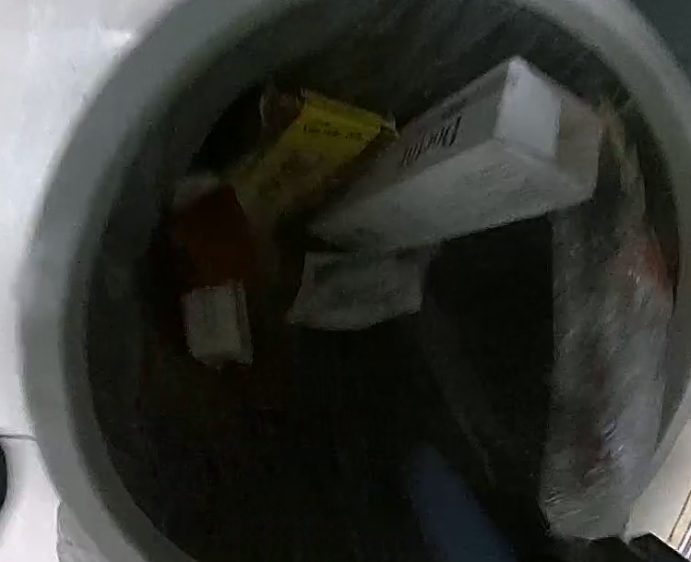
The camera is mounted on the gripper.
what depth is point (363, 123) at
Roughly 22.6 cm
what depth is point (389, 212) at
Roughly 25.8 cm
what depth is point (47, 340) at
Roughly 13.8 cm
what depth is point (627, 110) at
Roughly 18.0 cm
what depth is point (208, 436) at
Roughly 25.4 cm
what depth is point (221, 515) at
Roughly 22.0 cm
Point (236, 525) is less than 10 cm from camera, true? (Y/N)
N
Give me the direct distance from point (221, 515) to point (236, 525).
Roughly 0.8 cm
